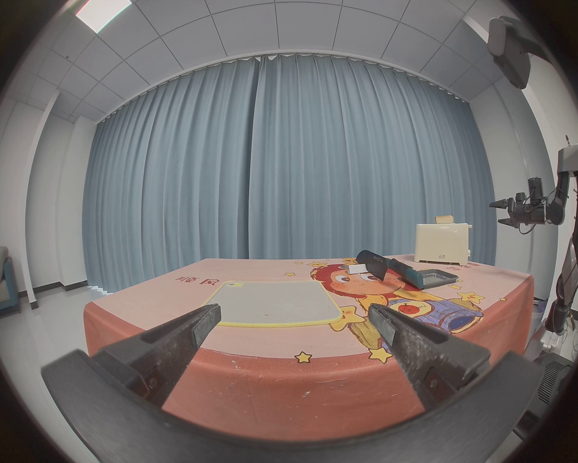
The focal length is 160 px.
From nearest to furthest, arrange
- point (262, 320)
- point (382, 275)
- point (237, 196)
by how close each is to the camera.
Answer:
point (262, 320), point (382, 275), point (237, 196)

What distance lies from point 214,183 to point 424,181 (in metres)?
1.895

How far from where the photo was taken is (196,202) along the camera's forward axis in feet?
4.005

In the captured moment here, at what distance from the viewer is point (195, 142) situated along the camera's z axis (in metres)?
1.221

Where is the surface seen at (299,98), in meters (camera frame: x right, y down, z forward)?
(0.092, -1.201, 1.169)

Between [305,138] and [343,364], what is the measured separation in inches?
55.00

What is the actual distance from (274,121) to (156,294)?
1.428 m

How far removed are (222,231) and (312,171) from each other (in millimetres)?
856

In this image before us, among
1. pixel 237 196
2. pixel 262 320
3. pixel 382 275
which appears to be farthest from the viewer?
pixel 237 196

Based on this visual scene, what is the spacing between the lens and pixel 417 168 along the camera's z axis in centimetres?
117.3

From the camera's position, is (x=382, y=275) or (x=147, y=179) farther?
(x=147, y=179)

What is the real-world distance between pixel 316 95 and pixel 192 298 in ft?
5.681

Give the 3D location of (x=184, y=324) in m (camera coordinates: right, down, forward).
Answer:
(-0.053, 0.048, 0.063)

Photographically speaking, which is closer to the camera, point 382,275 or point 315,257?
point 382,275

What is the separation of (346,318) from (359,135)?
1.454m

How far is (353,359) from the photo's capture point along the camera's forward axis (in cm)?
14.0

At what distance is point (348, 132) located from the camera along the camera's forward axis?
3.837ft

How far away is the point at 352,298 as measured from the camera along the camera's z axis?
0.980 feet

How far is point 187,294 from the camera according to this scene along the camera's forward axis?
1.001ft

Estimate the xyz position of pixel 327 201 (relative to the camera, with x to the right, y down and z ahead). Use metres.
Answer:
(0.299, -0.222, 1.192)

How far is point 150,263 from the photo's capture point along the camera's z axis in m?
1.256

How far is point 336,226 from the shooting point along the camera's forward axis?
1.196 meters

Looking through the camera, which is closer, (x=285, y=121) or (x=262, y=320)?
(x=262, y=320)
